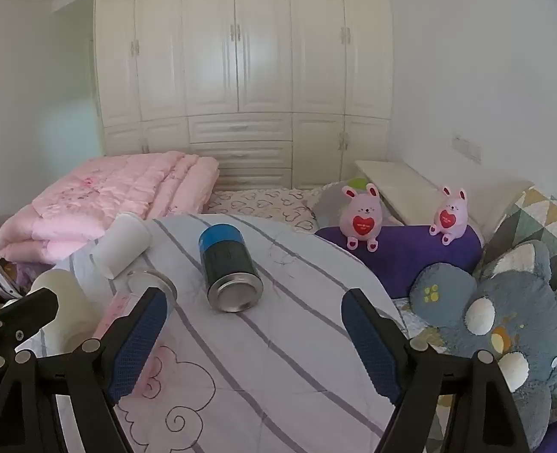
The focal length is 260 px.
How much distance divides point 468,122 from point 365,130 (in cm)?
99.1

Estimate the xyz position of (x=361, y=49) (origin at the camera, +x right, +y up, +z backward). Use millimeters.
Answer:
(647, 1299, -1571)

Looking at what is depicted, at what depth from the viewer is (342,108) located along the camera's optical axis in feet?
5.945

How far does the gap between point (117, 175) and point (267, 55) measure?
51.59 inches

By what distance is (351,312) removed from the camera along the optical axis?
0.349 ft

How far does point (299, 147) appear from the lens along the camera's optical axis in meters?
1.964

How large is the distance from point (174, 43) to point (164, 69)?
22.2cm

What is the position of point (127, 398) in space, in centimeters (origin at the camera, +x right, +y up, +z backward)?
(-14.2, -17.0, -18.6)

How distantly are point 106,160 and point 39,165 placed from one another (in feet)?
4.920

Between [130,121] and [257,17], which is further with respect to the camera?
[130,121]

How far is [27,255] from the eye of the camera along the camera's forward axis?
76.0 cm

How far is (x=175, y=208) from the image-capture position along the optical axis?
3.424 feet

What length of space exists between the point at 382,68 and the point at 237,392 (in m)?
2.140

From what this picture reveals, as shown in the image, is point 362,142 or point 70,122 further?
point 70,122

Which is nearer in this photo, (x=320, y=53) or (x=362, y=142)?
(x=320, y=53)

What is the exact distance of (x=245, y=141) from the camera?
1927 mm

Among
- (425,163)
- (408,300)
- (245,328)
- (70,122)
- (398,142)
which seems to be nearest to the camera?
(245,328)

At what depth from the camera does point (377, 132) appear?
1903 mm

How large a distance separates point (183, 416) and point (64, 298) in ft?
0.586

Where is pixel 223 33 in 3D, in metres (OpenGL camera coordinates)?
(-0.361, 1.389, -1.498)

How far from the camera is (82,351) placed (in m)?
0.060

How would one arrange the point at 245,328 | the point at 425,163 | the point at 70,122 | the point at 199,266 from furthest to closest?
the point at 70,122 > the point at 425,163 > the point at 199,266 > the point at 245,328

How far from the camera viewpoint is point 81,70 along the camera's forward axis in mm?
2260
